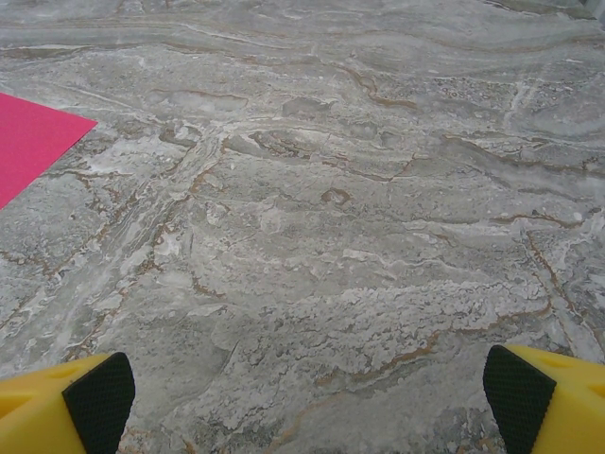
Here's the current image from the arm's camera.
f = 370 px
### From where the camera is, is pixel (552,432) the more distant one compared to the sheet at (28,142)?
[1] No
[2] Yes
[1] No

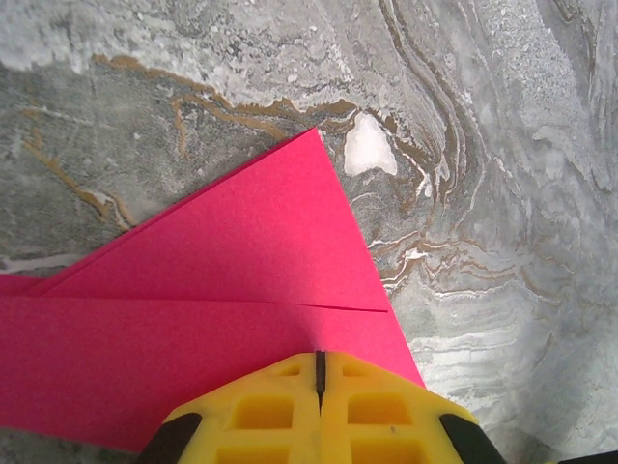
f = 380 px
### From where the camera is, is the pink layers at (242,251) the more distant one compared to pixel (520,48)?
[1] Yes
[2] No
[2] No

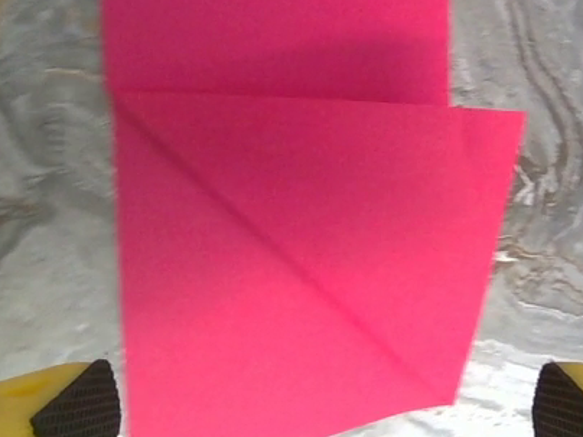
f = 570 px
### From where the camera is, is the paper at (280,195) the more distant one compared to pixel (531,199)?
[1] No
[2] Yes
[1] No

